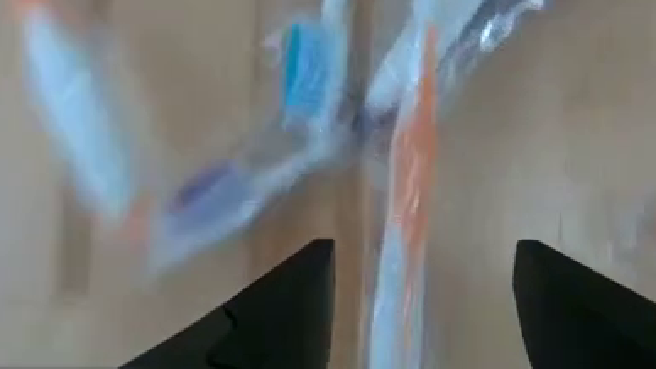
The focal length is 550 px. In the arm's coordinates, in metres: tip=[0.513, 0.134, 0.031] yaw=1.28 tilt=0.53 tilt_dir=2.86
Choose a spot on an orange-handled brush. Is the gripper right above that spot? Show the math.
Orange-handled brush: at (408, 183)
Where the gripper would land: (413, 261)
Offset right in the picture ≈ -0.002 m
Offset up in the picture ≈ 0.021 m
Picture right, in the arm's axes = (cos(yaw), sin(yaw)) = (cos(1.28), sin(1.28)) = (0.287, 0.958)
Picture up, in the arm's axes = (-sin(yaw), cos(yaw)) = (-0.958, 0.287)
Move = offset right × picture right + offset up × picture up = -0.002 × (0.287, 0.958) + 0.021 × (-0.958, 0.287) = (-0.021, 0.004) m
New position = tip + move = (0.513, 0.134) + (-0.021, 0.004) = (0.492, 0.138) m
Distance to move = √((-0.021)² + 0.004²) = 0.021 m
Lined up (within 0.02 m)? 0.021 ≥ 0.02, so no
